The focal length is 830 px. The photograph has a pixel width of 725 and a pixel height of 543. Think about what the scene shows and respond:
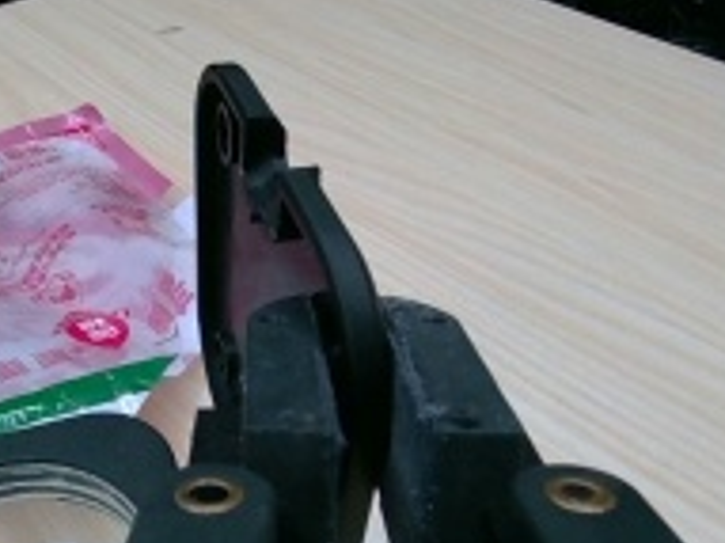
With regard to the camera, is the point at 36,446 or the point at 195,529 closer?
the point at 195,529

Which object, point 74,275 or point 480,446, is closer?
point 480,446

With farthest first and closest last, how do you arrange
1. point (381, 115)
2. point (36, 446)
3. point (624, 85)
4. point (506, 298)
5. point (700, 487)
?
point (624, 85)
point (381, 115)
point (506, 298)
point (700, 487)
point (36, 446)

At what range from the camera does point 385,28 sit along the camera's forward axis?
1.754ft

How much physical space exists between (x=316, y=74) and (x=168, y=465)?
0.354 metres

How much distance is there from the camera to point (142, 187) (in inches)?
13.34

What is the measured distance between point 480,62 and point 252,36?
0.140m

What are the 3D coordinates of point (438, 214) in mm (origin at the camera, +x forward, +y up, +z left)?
(379, 25, -33)

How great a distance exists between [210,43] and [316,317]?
0.437 m

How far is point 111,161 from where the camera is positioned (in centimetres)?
36.2

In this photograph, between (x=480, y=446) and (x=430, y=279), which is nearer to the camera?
(x=480, y=446)

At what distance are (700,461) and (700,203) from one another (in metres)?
0.158

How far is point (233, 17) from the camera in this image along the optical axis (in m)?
0.538

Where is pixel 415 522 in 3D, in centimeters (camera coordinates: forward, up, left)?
(7.9, -2.4, -0.5)

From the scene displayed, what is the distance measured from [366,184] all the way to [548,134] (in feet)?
0.355

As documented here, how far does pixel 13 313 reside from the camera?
26.7 centimetres

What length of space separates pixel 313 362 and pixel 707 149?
0.399 meters

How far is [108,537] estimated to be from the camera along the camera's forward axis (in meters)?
0.238

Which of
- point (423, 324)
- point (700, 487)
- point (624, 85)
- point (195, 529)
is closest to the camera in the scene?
point (195, 529)

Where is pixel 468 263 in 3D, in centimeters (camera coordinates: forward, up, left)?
(35.3, 0.3, -4.3)

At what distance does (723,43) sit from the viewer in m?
1.787

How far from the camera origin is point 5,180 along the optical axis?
328 millimetres

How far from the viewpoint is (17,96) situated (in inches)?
17.44
